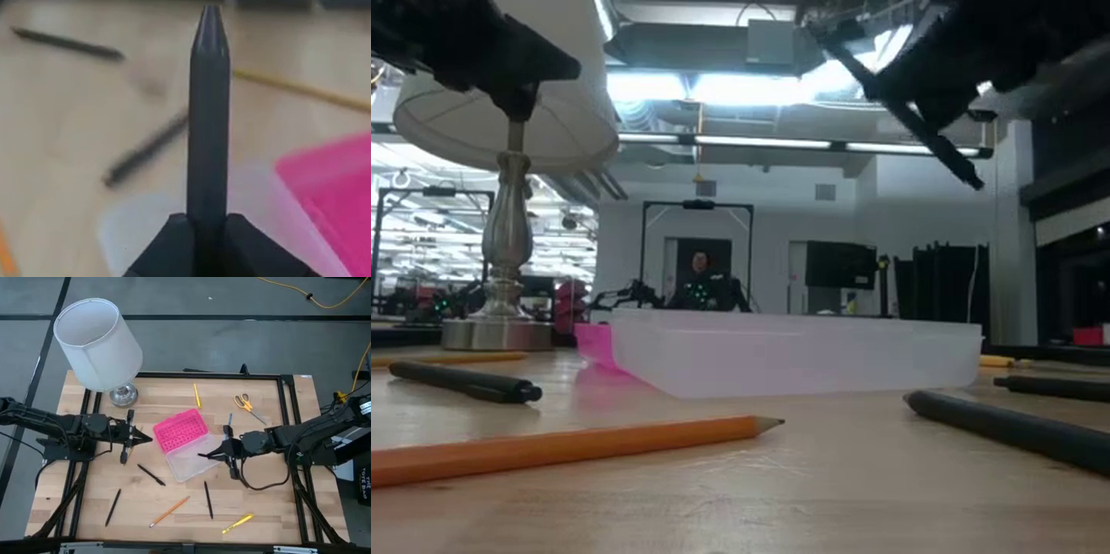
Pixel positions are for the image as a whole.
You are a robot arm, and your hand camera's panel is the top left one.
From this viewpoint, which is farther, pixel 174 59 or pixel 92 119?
pixel 174 59

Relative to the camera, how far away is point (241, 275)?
8.3 centimetres

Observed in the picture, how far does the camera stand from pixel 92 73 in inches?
18.11

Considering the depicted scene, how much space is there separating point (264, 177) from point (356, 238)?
8.3 cm

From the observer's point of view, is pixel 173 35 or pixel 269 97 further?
pixel 173 35

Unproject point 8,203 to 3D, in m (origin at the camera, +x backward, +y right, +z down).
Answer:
(-0.332, -0.140, 0.051)

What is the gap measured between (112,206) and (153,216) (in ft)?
0.120

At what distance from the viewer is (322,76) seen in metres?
0.469

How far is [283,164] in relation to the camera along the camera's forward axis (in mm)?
333

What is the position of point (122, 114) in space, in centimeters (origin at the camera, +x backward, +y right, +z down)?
(-41.3, -6.0, -2.2)

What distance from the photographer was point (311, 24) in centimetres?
54.4

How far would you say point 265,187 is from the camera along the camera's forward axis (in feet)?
1.006

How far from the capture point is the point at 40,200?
1.101ft

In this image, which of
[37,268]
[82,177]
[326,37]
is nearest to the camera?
[37,268]

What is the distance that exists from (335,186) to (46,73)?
30.7 cm

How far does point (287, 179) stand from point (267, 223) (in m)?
0.044

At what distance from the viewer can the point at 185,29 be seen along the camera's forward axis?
20.84 inches
